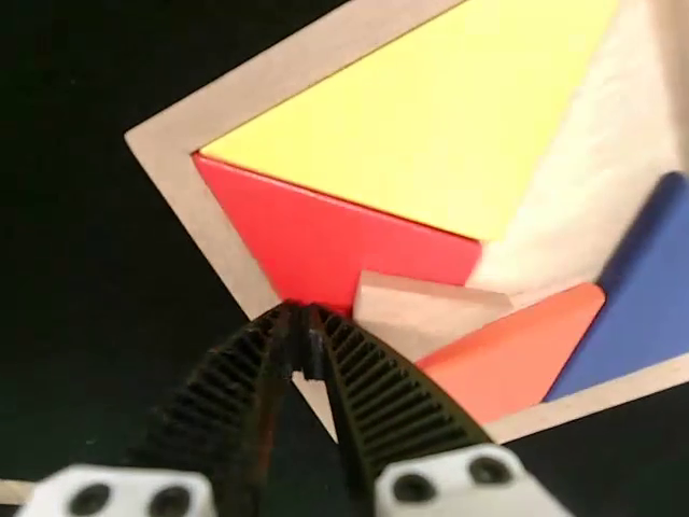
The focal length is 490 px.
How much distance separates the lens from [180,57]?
10.5 centimetres

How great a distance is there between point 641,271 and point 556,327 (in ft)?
0.081

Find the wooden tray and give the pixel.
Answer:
[205,119]

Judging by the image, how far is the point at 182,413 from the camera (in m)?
0.090

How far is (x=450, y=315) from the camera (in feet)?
0.423

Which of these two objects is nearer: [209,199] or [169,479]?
[169,479]

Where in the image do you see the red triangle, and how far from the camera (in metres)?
(323,237), 0.123 metres

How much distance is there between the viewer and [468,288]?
0.132 m

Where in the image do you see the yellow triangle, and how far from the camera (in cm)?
(452, 119), 10.9 cm

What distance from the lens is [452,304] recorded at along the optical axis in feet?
0.417

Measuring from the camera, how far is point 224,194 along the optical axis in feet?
0.385

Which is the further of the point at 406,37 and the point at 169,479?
the point at 406,37

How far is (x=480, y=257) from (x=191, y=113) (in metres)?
0.078

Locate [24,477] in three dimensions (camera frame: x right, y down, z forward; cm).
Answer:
(-10.6, 7.6, 16.4)

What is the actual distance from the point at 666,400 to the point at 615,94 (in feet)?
0.311

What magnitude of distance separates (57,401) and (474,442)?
126mm

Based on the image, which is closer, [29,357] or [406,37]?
[406,37]

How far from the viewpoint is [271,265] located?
0.127m

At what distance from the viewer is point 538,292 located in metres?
0.132

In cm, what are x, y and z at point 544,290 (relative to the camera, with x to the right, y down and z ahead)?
(5.5, 1.1, 13.2)
